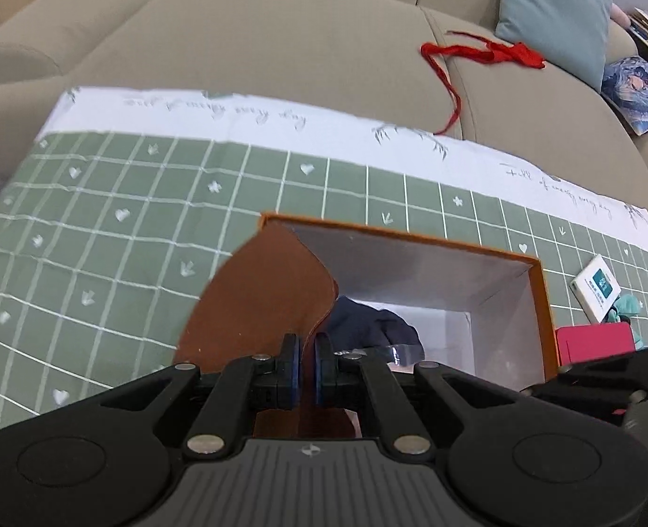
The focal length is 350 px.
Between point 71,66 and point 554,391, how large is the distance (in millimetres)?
781

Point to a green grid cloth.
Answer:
(120,236)

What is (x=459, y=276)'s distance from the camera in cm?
26.0

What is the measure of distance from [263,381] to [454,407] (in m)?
0.051

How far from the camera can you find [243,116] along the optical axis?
0.408 metres

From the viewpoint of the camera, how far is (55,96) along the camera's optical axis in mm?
417

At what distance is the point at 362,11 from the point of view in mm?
632

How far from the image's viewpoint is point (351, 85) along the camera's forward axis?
489 millimetres

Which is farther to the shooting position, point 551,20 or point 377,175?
point 551,20

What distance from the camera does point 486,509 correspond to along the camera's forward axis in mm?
42

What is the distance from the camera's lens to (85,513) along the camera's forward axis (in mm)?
35

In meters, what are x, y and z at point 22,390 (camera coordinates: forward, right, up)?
(0.212, -0.268, -0.116)

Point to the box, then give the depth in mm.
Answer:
[539, 311], 222 mm

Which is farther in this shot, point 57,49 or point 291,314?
point 57,49

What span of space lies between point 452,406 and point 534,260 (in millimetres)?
204

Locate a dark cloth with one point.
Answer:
(370, 325)

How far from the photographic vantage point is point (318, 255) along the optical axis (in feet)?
0.803

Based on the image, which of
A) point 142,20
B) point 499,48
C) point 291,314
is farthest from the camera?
point 499,48

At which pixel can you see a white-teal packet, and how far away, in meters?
(596, 285), 0.365 meters

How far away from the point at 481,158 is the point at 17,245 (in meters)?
0.602

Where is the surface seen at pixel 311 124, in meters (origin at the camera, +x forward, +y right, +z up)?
(0.419, -0.015, 0.175)
